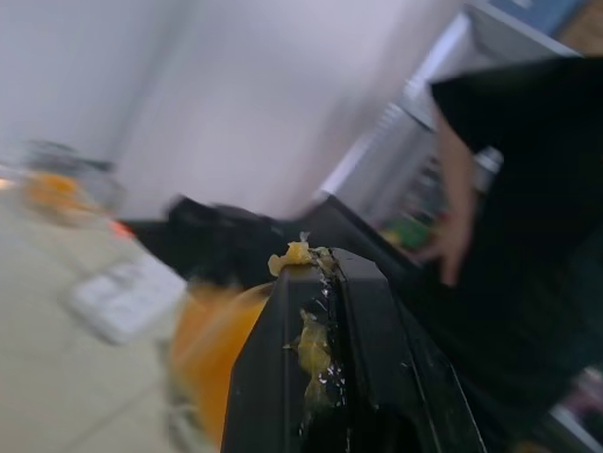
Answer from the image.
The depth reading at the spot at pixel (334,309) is 7.7 cm.
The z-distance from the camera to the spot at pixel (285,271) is 8.6 cm.
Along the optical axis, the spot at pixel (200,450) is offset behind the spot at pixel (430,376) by 42.6 cm.
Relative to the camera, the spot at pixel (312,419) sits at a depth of 6.2 cm.
